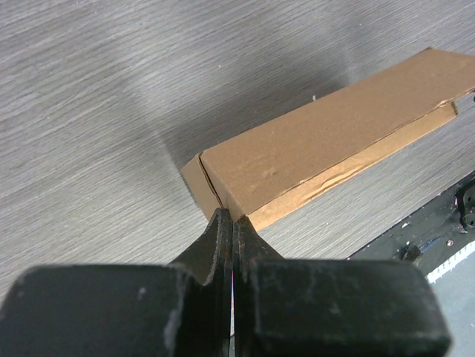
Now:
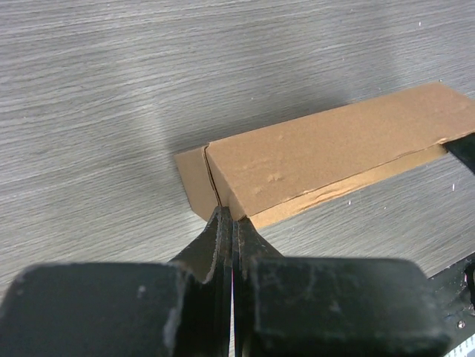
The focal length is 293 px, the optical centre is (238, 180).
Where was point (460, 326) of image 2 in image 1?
[449, 244]
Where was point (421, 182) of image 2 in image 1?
hidden
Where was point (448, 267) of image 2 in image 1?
[439, 194]
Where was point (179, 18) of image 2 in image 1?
out of view
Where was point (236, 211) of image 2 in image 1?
moved
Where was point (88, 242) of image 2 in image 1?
[89, 236]
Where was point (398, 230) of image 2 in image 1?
[387, 170]
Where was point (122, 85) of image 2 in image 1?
[80, 81]
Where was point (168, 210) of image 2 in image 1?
[155, 195]
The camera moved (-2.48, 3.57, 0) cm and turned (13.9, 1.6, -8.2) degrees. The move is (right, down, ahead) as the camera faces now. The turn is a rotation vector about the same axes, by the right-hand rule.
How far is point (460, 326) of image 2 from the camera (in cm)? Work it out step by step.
In image 1: (449, 244)
Lens distortion: small
Without the rotation = (449, 244) rotated by (-13.9, -1.6, 8.2) degrees = (440, 355)
Shift in y = 355 − 326 = 29 px
Pixels from centre = 355 − 180 = 175 px
Depth = (focal length × move down − pixels from centre × move ahead) ÷ shift = (293 × 3.57 − 175 × 0) ÷ 29 = (1046.01 − 0) ÷ 29 = 1046.01 ÷ 29 = 36.1 cm
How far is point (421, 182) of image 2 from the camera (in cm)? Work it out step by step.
In image 1: hidden, so can't triangulate
Depth ≈ 33.4 cm
